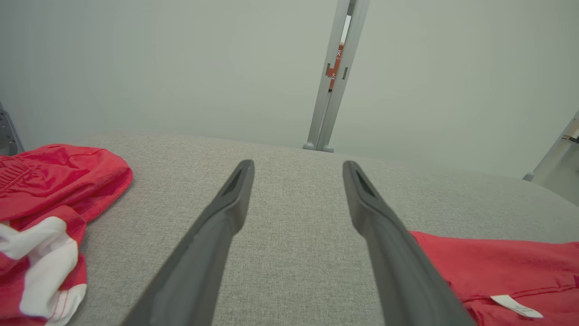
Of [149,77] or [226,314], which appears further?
[149,77]

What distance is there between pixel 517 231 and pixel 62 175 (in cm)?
59.9

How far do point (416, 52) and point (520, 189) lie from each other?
432 mm

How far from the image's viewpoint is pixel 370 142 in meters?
0.771

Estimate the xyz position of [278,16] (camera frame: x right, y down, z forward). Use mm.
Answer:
(-28, -363, 571)

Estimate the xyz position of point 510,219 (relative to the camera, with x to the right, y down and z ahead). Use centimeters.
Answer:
(34.7, 10.1, 33.1)

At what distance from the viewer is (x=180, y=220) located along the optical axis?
0.762 feet

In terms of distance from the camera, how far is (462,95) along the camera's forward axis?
0.702 metres

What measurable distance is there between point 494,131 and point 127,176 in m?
1.084

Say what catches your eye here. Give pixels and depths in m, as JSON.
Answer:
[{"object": "strip", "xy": [517, 307], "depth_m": 0.185}]

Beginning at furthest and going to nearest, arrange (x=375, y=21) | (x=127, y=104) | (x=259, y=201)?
(x=127, y=104)
(x=375, y=21)
(x=259, y=201)

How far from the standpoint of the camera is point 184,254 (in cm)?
6.1

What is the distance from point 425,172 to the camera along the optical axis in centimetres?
44.2

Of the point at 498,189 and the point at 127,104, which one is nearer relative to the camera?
the point at 498,189

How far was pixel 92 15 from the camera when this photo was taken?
0.536 metres

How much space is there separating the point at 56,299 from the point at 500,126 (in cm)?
114.3

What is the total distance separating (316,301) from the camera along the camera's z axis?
184 mm

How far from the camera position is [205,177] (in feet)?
0.986
